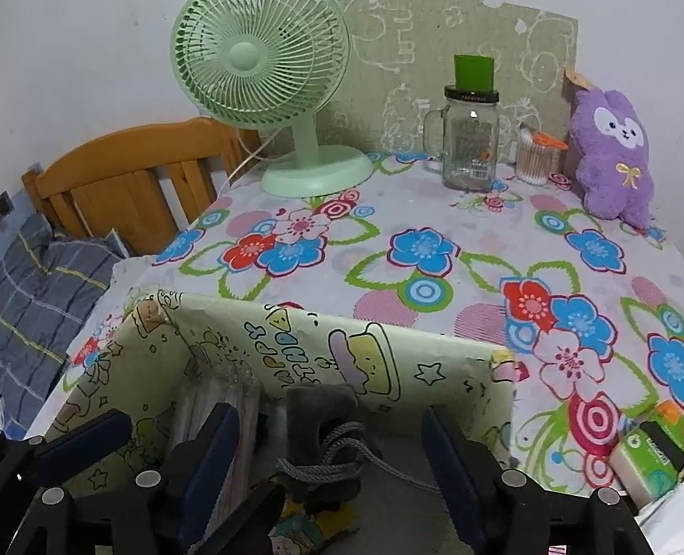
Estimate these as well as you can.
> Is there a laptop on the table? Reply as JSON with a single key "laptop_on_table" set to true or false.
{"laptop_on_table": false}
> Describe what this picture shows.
A robot gripper is held over an open cartoon-print box on a table with a flowered cover, with a fan, a glass jar and a plush toy farther back.
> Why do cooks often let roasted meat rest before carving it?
Resting helps the meat hold on to its juices when it is cut.
> How far does the green fan at <265, 66> sit from the yellow cartoon-print box at <423, 375>, in cm? Just the number.
34.5
> distance from point <328, 368> to the point at <310, 527>, in cm? Just the number.
7.9
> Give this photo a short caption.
Gripper above a patterned storage box
